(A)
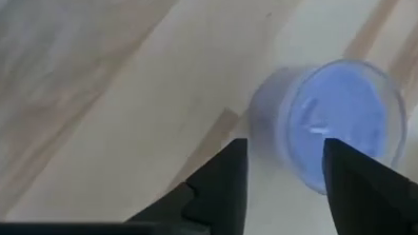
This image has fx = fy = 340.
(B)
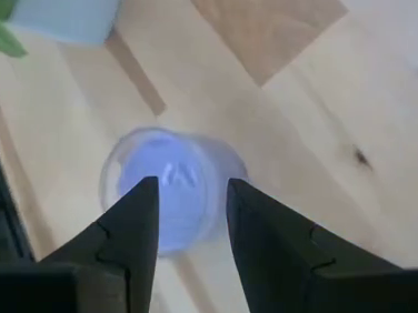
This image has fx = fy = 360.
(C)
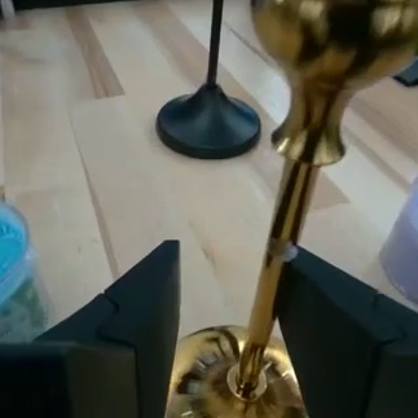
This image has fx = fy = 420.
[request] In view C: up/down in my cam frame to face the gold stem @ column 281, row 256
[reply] up
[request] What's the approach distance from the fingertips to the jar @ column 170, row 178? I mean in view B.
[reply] ~1.1 in
